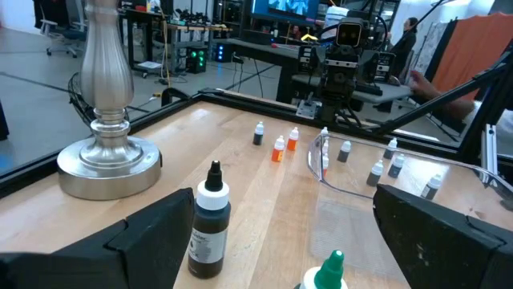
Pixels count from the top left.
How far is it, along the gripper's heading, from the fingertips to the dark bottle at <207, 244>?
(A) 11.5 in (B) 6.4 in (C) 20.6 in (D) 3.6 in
D
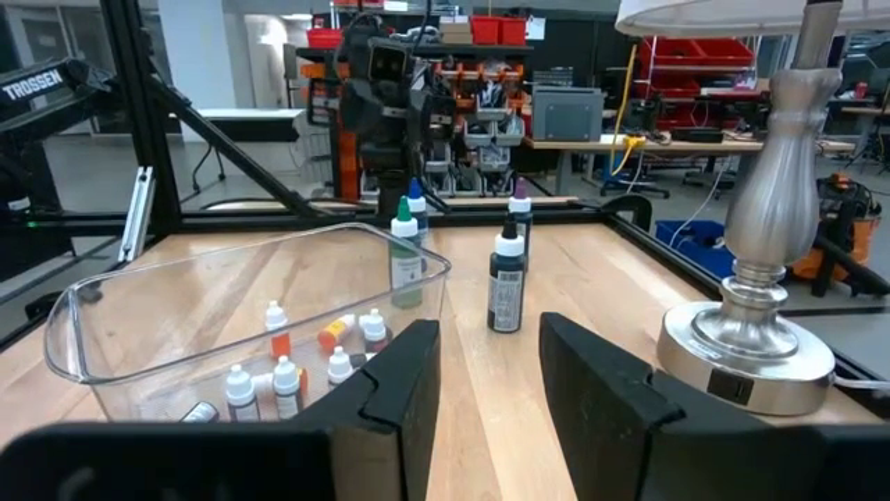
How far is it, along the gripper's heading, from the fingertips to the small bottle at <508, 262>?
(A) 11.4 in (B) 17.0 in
A
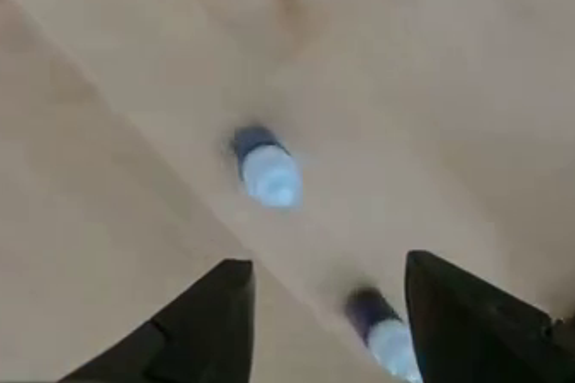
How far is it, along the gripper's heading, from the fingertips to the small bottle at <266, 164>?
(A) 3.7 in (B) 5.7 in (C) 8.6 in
A
